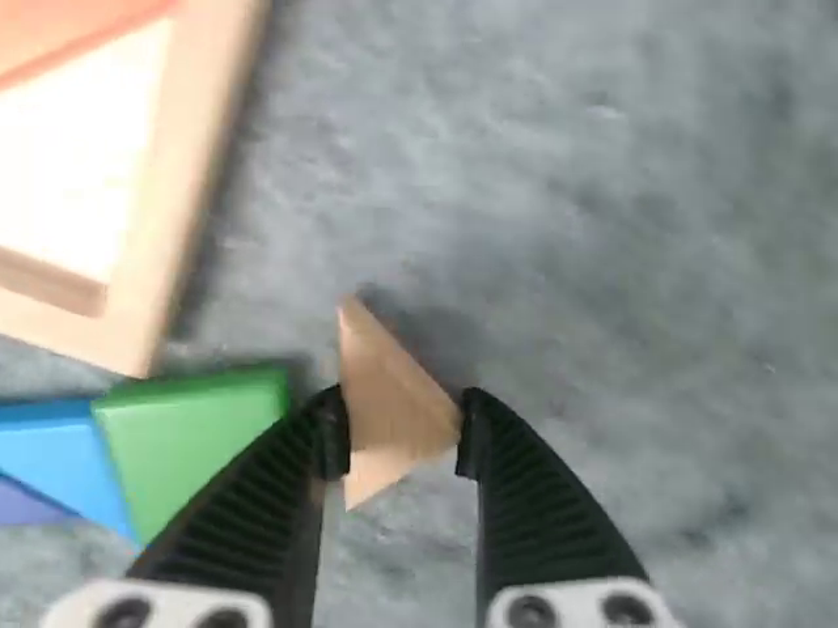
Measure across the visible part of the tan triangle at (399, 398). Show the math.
Real span ≈ 2.1 cm
Edge pixels: (345, 401), (450, 396)
Span in pixels = √((450 - 345)² + (401 - 396)²) = 105 px
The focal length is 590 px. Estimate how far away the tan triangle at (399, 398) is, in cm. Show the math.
Depth = focal length · real span / span in pixels = 590 · 2.1 / 105 = 11.8 cm
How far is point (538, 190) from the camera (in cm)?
10.4
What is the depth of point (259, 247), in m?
0.109
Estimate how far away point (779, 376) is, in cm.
12.0
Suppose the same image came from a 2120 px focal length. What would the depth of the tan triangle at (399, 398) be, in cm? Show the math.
Depth = focal length · real span / span in pixels = 2120 · 2.1 / 105 = 42.4 cm
